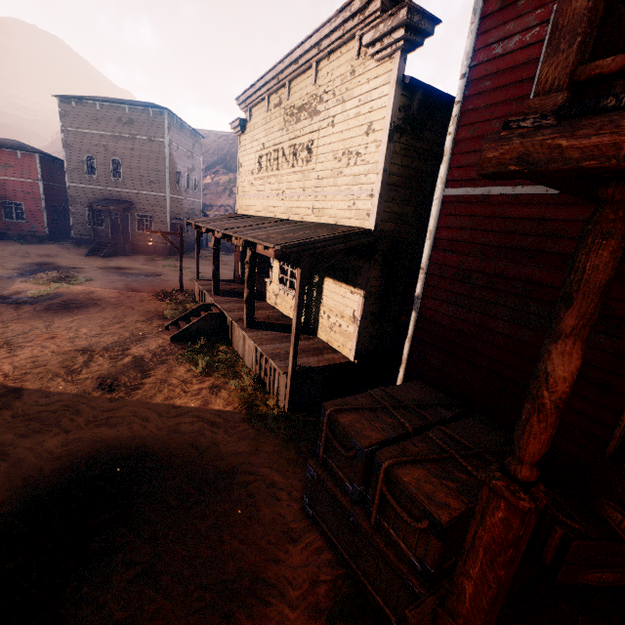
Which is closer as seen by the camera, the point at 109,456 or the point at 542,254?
the point at 542,254

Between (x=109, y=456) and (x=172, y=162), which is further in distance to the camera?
(x=172, y=162)

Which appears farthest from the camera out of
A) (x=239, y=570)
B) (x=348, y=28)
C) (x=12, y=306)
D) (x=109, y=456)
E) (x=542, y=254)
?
(x=12, y=306)

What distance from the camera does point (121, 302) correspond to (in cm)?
1377

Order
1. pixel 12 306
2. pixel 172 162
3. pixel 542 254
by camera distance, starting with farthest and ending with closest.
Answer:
pixel 172 162 > pixel 12 306 > pixel 542 254

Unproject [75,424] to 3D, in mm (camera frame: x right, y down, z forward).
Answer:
(-4627, 2185, 6105)

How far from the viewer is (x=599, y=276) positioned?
1751mm

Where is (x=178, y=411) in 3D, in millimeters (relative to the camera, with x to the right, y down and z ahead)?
(-2946, 2174, 6855)

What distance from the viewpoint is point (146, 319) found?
39.5ft

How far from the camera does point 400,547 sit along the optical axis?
11.1ft

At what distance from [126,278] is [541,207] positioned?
19.5 metres

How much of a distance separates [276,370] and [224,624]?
14.6 feet

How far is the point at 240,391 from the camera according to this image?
7887 mm

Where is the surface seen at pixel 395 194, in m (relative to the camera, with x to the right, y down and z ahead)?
(1.86, -2.65, 7.03)

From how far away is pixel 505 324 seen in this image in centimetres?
481

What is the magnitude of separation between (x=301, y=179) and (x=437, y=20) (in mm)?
4857

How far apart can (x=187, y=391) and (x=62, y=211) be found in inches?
1228

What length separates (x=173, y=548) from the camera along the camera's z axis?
410 centimetres

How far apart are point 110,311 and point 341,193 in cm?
1038

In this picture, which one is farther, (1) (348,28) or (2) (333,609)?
(1) (348,28)

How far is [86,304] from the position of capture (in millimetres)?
13031

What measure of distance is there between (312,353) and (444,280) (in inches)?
149

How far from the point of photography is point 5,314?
1103 centimetres
